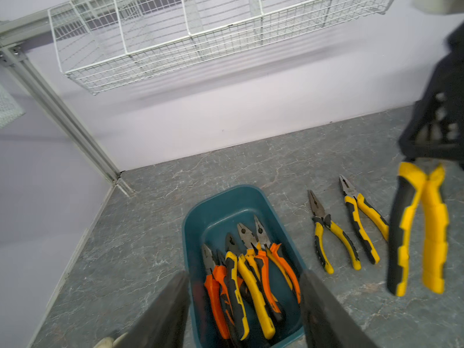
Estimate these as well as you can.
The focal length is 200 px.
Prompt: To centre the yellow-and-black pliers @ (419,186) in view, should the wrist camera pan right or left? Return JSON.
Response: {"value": "right"}

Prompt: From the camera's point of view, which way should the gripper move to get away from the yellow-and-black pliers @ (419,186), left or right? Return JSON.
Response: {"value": "left"}

